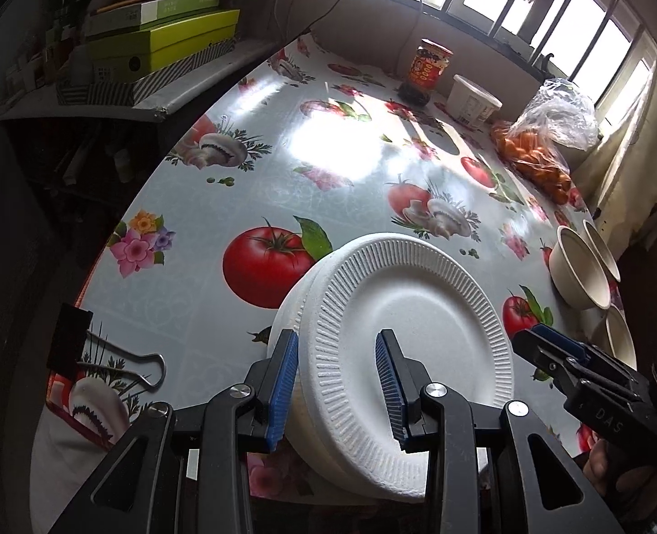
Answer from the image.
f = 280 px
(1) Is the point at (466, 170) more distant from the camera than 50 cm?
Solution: Nope.
